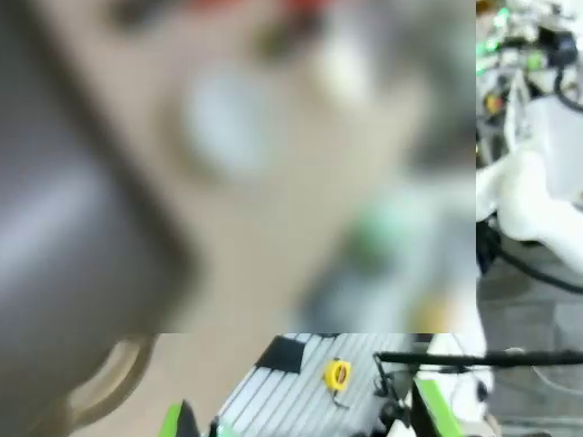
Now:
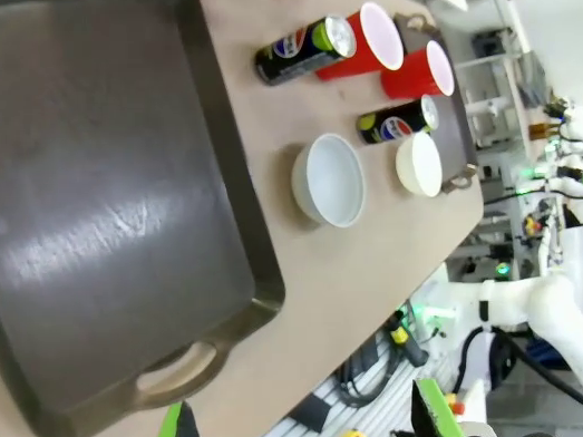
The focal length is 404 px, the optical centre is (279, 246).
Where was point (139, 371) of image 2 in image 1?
[68, 390]
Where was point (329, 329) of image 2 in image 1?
[269, 280]
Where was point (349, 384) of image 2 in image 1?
[319, 315]
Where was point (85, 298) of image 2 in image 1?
out of view
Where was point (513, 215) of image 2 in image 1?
[471, 96]
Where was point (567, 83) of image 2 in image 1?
out of view
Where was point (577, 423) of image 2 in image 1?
[575, 294]
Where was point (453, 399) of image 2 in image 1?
[437, 302]
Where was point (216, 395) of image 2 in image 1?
[158, 385]
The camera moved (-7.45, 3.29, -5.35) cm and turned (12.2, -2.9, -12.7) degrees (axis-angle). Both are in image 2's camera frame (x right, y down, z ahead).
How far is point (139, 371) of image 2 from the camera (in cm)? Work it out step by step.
Match in image 1: (68, 390)
Lens distortion: too large to triangulate
Depth ≈ 33.9 cm
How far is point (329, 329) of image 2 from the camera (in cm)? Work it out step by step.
Match in image 1: (269, 280)
Lens distortion: small
Without the rotation = (269, 280) rotated by (-12.2, 2.9, 12.7) degrees = (272, 368)
Disparity in x = 272 − 329 = -57 px
Pixels from centre = 272 − 279 = -7 px
Depth = (focal length × move right − pixels from centre × move ahead) ÷ disparity = (404 × (-7.45) − (-7) × (-5.35)) ÷ (-57) = (-3009.8 − 37.45) ÷ (-57) = -3047.25 ÷ (-57) = 53.5 cm
